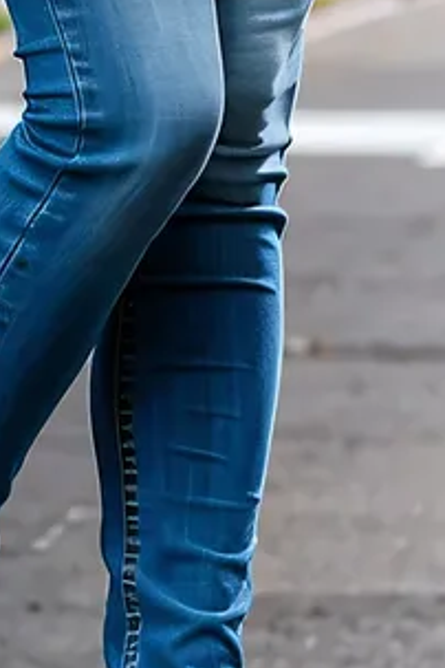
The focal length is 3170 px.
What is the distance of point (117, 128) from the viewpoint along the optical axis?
7.39ft

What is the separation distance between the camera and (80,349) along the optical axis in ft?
7.73

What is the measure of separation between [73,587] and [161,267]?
1655 millimetres

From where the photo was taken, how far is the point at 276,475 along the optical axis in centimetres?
479

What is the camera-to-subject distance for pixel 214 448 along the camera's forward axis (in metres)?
2.43

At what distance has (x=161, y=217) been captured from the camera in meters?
2.30

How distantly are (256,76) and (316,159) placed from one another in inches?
246

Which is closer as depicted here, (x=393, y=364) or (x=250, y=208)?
(x=250, y=208)

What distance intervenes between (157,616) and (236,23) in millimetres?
451

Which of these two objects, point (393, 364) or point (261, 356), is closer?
point (261, 356)

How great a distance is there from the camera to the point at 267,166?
2434mm

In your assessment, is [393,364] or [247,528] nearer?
[247,528]

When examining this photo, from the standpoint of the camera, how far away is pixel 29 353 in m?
2.33

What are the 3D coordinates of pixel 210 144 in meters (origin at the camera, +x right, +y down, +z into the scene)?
(-0.01, -0.14, 2.29)

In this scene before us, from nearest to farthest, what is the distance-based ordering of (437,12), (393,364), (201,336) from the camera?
(201,336) → (393,364) → (437,12)

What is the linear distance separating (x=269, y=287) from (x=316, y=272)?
4.28m

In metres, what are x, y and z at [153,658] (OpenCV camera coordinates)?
(-0.05, 0.24, 2.39)

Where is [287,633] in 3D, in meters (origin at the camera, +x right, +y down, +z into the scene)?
(0.08, 0.36, 3.79)

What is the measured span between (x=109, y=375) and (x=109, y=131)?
27cm

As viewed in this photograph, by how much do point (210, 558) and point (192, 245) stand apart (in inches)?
9.4

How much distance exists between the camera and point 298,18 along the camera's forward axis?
243cm

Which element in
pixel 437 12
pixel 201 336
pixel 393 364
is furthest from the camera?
pixel 437 12

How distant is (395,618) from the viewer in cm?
386
